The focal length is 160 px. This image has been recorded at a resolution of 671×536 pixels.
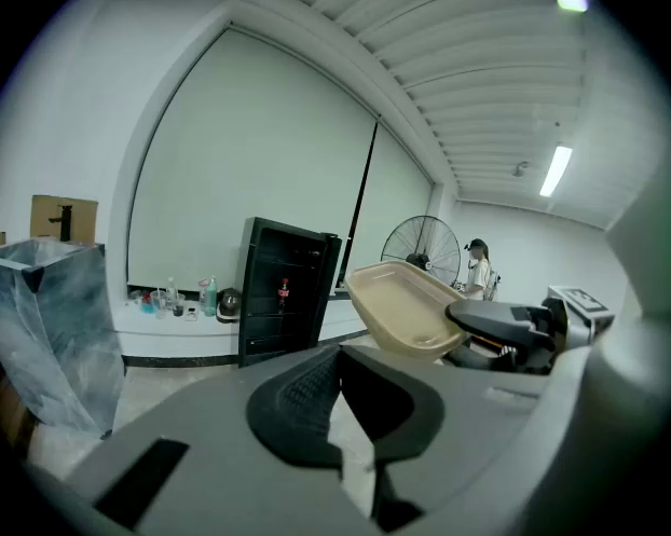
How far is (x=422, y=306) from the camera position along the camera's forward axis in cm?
16.3

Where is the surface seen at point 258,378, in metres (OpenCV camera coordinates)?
(-0.036, 0.052, 0.064)

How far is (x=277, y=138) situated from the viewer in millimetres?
995

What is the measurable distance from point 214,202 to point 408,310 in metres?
1.211

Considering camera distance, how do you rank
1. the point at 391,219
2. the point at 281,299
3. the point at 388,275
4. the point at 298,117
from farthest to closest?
the point at 391,219 > the point at 298,117 > the point at 281,299 > the point at 388,275

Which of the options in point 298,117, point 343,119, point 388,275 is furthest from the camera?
point 343,119

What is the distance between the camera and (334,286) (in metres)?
1.739

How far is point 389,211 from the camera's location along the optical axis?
1.999 metres

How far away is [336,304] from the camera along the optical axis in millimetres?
1802

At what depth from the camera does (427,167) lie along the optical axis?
7.711 feet

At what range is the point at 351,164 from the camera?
1469 millimetres

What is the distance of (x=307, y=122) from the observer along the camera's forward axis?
108.7 centimetres

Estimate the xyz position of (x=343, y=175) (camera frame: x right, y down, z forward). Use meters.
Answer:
(0.079, -0.899, 1.443)

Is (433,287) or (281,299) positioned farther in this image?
(281,299)

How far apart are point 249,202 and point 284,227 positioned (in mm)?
595

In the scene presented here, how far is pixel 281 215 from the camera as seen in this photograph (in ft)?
3.875

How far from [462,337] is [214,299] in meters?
1.228

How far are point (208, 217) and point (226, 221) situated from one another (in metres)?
0.117

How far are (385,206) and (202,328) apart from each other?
7.107ft

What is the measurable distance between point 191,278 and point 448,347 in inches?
50.92

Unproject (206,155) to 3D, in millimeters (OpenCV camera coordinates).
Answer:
(-829, -721, 753)

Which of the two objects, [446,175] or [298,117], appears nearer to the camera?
[298,117]

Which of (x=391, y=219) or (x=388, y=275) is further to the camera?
(x=391, y=219)
